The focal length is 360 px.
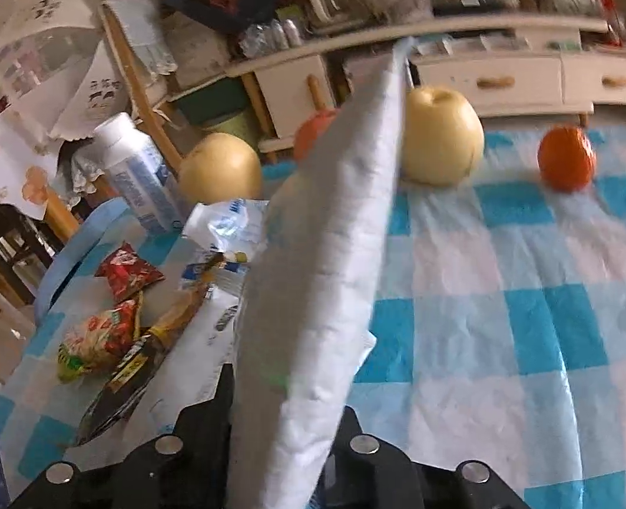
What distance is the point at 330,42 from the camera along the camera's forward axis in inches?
41.76

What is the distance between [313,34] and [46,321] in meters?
1.18

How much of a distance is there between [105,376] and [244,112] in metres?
1.30

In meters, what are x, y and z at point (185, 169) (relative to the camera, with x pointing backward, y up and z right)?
(-0.315, 0.080, -0.115)

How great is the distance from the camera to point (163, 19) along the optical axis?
1181mm

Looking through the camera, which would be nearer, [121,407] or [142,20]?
[121,407]

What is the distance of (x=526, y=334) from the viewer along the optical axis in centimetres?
16.7

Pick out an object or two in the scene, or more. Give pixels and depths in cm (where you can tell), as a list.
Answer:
- table (535, 319): 17.2 cm
- orange (566, 158): 22.0 cm
- wipes pack (317, 272)

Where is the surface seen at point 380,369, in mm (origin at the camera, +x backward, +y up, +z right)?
(-181, -59, 36)

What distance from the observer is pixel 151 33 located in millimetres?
1098

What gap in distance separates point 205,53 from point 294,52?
0.41 metres

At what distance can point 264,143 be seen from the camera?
4.499ft

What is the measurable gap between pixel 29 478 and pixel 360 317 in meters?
0.28

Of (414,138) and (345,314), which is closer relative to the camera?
(345,314)

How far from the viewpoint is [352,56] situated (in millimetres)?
1115

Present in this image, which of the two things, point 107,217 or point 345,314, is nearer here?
point 345,314

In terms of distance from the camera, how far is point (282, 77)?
116.7 centimetres

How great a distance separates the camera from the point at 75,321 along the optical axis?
0.29 metres
